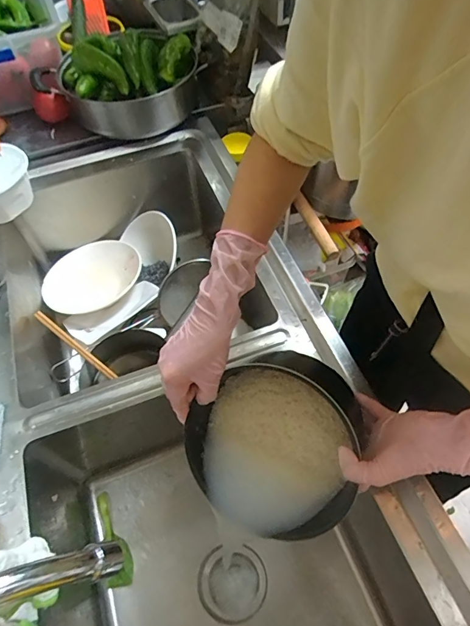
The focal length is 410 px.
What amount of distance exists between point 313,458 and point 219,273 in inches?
9.86

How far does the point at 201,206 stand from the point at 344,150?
0.719 m

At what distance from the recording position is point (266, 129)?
396 millimetres

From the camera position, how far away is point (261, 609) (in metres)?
0.633

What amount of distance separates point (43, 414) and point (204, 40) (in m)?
0.883

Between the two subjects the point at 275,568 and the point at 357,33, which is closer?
the point at 357,33

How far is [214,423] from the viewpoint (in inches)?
20.38

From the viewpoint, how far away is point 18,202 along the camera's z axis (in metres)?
0.802

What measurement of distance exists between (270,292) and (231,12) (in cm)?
64.9

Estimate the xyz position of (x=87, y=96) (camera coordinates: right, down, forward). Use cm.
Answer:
(-29.4, -42.9, 83.9)

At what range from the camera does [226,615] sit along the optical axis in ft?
2.044

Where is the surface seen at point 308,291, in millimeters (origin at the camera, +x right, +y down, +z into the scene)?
(120, -34, 665)

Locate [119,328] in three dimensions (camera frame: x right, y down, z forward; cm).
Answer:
(-23.5, 3.3, 83.3)

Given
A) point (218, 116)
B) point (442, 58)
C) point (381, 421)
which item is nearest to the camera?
point (442, 58)

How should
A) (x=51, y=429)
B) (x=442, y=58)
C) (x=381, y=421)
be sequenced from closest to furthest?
1. (x=442, y=58)
2. (x=381, y=421)
3. (x=51, y=429)

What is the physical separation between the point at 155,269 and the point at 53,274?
232 mm

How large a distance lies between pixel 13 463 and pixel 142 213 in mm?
652

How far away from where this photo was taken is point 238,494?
1.630 ft

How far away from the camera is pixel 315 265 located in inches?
53.34

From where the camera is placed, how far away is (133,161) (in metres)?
0.925

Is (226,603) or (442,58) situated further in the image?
(226,603)

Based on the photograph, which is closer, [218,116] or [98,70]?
[98,70]

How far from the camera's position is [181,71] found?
92.0 centimetres
